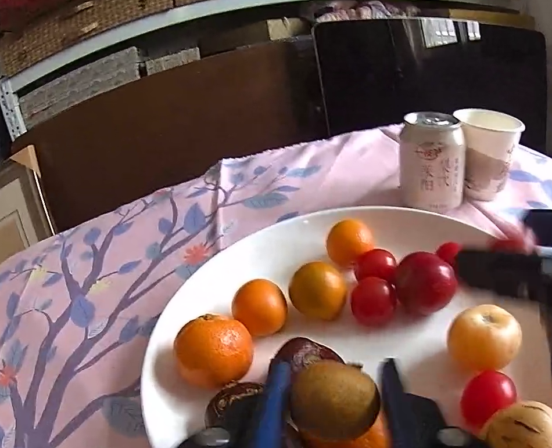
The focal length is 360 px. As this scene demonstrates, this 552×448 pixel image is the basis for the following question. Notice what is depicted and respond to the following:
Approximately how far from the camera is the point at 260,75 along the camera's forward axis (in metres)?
0.975

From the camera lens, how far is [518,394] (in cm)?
14.4

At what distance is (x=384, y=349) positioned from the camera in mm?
199

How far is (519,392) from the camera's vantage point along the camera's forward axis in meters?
0.145

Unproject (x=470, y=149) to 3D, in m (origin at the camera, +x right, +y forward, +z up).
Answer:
(0.184, 0.305, 0.079)

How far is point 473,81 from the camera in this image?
3.345 feet

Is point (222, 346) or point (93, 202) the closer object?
point (222, 346)

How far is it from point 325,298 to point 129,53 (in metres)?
1.012

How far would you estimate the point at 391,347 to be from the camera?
0.199m

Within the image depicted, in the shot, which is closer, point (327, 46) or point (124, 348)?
point (124, 348)

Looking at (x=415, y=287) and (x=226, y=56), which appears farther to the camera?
(x=226, y=56)

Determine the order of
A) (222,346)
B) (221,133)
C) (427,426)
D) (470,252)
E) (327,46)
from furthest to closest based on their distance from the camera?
(221,133) → (327,46) → (222,346) → (470,252) → (427,426)

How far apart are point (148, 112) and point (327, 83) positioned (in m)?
0.504

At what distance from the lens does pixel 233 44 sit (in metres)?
1.037

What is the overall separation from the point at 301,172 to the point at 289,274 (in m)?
0.202

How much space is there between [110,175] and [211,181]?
0.656 metres

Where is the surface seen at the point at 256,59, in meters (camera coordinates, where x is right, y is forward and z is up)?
(-0.070, 0.956, 0.476)

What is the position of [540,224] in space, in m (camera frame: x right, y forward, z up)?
(0.125, 0.138, 0.004)

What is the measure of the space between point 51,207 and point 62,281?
747 mm

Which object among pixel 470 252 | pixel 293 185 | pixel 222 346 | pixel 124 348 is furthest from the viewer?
pixel 293 185

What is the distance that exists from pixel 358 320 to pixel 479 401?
94 mm

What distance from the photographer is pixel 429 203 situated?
31.6 cm

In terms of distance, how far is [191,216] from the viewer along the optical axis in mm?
390
